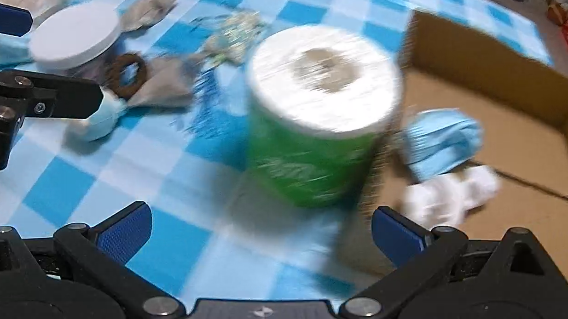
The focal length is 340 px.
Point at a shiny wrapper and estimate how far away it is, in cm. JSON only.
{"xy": [234, 33], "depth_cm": 35.7}
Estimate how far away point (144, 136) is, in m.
0.29
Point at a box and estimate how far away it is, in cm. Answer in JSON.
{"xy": [482, 45], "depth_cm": 30.0}
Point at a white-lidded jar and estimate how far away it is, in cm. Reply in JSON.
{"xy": [75, 38], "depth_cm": 27.2}
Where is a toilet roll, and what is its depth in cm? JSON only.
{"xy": [321, 116], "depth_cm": 18.7}
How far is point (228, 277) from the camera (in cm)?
21.9
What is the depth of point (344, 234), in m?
0.24
